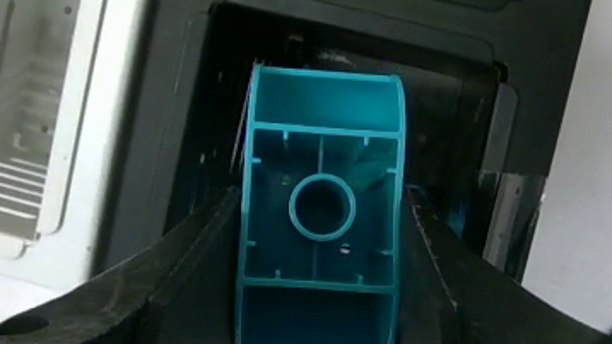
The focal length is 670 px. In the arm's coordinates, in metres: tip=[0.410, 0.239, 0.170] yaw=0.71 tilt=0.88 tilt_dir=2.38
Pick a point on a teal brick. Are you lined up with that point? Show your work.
Teal brick: at (323, 206)
Spot straight below the gripper: (318, 204)
Offset right in the image ≈ 0.002 m
Offset up in the image ≈ 0.001 m
Image right, in the arm's axes = (cos(yaw), sin(yaw)) = (cos(0.71), sin(0.71)) = (0.758, 0.652)
Image up, in the arm's axes = (-sin(yaw), cos(yaw)) = (-0.652, 0.758)
Move = offset right × image right + offset up × image up = 0.002 × (0.758, 0.652) + 0.001 × (-0.652, 0.758) = (0.001, 0.002) m
Goal = tip + move = (0.410, 0.239) + (0.001, 0.002) = (0.411, 0.241) m
Length of the move = √(0.001² + 0.002²) = 0.002 m
Lined up (within 0.02 m)? 0.002 < 0.02, so yes
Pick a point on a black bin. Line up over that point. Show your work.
Black bin: at (347, 17)
Spot straight below the gripper: (318, 204)
Offset right in the image ≈ 0.004 m
Offset up in the image ≈ 0.044 m
Image right, in the arm's axes = (cos(yaw), sin(yaw)) = (cos(0.71), sin(0.71)) = (0.758, 0.652)
Image up, in the arm's axes = (-sin(yaw), cos(yaw)) = (-0.652, 0.758)
Move = offset right × image right + offset up × image up = 0.004 × (0.758, 0.652) + 0.044 × (-0.652, 0.758) = (-0.026, 0.036) m
Goal = tip + move = (0.410, 0.239) + (-0.026, 0.036) = (0.384, 0.275) m
Length of the move = √((-0.026)² + 0.036²) = 0.044 m
Lined up to begin with (within 0.02 m)? 0.044 ≥ 0.02, so no
